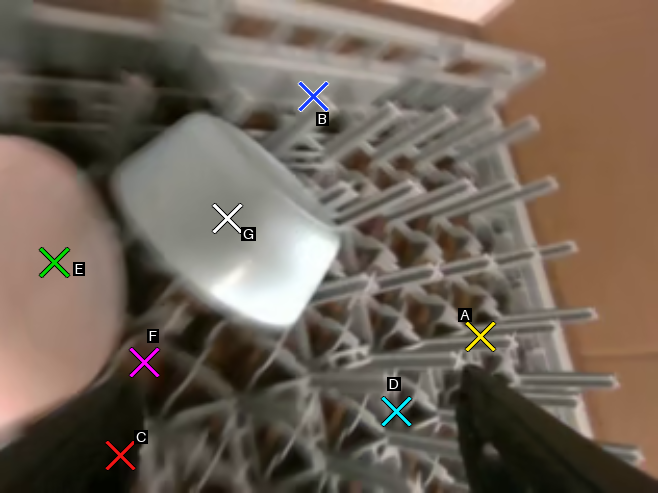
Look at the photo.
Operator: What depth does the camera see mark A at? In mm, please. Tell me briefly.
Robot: About 371 mm from the camera.
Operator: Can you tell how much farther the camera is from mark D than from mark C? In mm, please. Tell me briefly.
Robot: Approximately 243 mm.
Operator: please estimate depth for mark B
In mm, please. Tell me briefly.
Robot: Somewhere near 332 mm.
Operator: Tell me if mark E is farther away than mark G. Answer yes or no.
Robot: No.
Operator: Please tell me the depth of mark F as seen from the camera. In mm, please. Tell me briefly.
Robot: Roughly 246 mm.
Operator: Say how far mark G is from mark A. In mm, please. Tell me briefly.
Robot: About 259 mm apart.
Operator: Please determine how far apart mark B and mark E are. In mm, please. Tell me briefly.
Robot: roughly 233 mm
